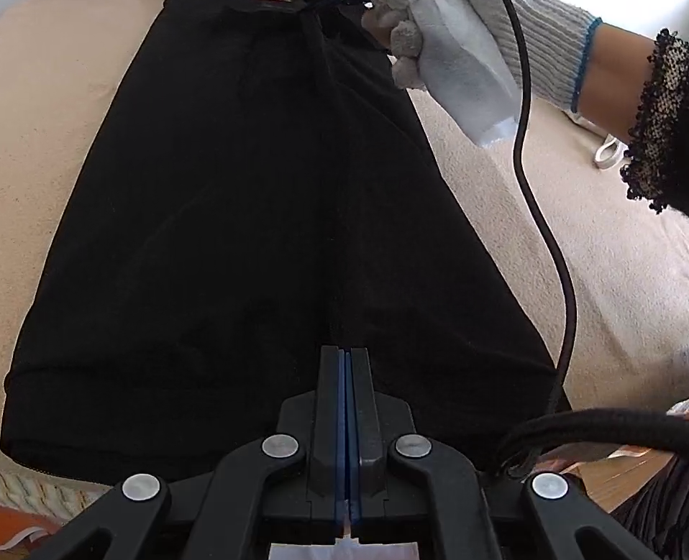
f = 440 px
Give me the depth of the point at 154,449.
12.0 centimeters
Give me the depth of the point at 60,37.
30.4 centimeters
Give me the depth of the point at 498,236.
24.1 centimeters
